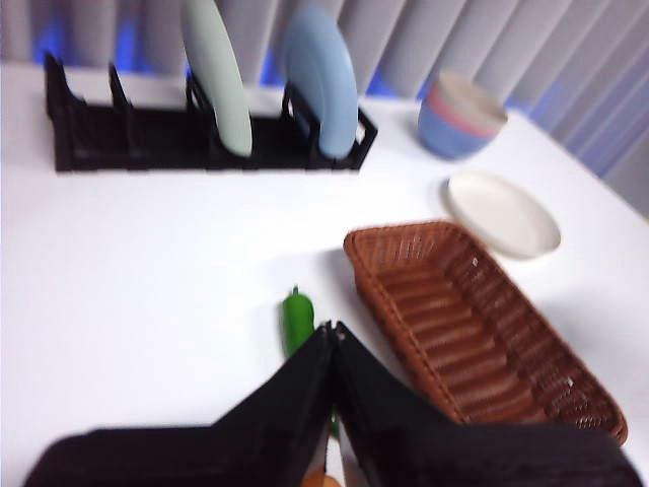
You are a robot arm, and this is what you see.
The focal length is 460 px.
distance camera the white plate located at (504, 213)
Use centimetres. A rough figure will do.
76
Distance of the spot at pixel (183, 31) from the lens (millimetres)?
508
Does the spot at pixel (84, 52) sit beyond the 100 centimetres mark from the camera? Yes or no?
no
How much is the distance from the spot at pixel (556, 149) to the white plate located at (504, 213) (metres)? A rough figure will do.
0.43
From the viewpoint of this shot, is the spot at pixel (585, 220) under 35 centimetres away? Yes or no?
no
